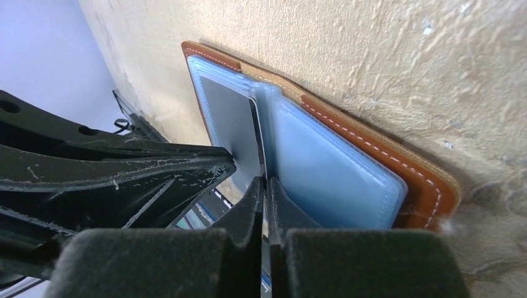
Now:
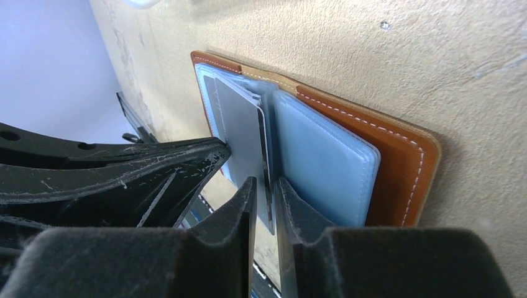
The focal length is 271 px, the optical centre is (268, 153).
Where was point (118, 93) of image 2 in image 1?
[114, 90]
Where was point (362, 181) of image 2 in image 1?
moved
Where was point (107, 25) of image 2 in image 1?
[91, 14]
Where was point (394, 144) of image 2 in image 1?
moved
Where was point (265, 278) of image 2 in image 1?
hidden
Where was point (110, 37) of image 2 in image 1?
[96, 26]
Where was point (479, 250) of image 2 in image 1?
on the gripper
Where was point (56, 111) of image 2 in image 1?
[55, 110]
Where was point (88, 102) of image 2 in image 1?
[86, 100]
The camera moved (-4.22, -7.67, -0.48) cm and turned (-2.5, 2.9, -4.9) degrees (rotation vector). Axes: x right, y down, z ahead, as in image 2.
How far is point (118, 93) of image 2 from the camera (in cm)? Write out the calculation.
Match in image 1: (114, 90)
Lens distortion: small
With the camera's turn undone = (114, 90) rotated by (2.5, -2.9, 4.9) degrees = (100, 61)
Disparity in y = 61 - 93 = -32 px
Pixels from centre = 61 - 153 = -92 px
Depth = (focal length * move down - pixels from centre * move ahead) / disparity = (271 * (-7.67) - (-92) * (-0.48)) / (-32) = (-2078.57 - 44.16) / (-32) = -2122.73 / (-32) = 66.3 cm
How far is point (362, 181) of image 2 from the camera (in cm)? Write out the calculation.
Match in image 1: it moved, so can't triangulate
Depth ~ 8.5 cm
